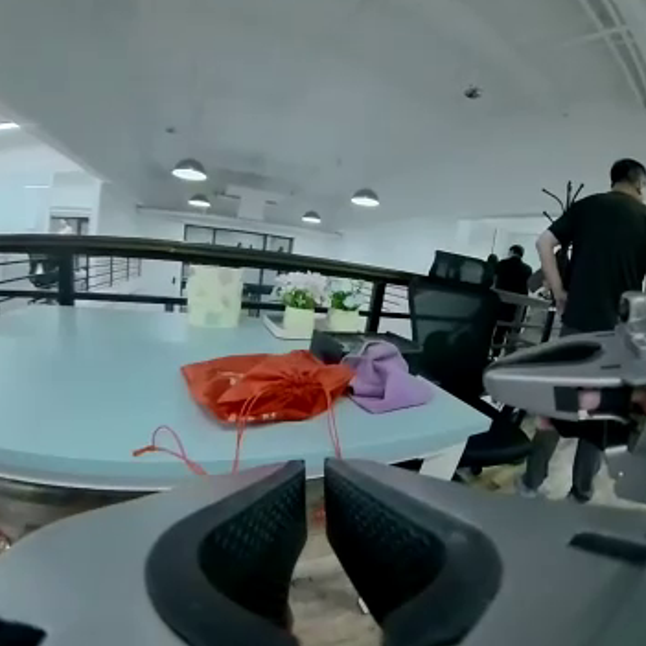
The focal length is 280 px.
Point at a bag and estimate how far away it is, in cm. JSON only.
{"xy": [265, 389], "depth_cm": 33.9}
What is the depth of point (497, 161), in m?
3.19
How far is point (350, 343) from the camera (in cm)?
60.4
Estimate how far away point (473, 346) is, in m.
1.25
